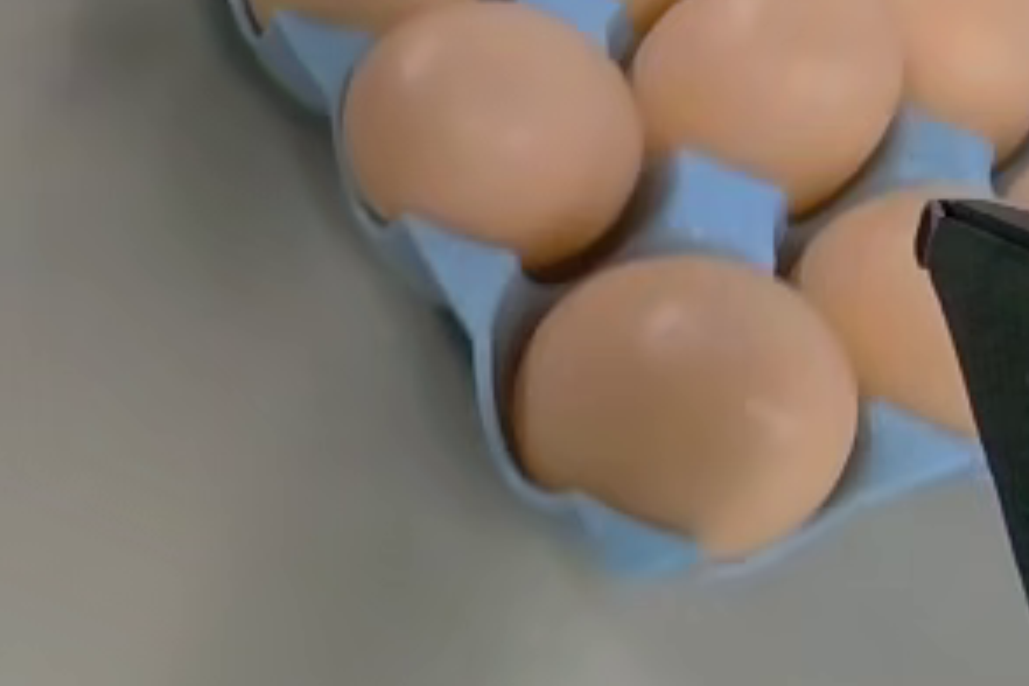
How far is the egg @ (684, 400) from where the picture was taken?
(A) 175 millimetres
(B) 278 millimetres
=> A
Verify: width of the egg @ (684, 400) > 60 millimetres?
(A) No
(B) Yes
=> A
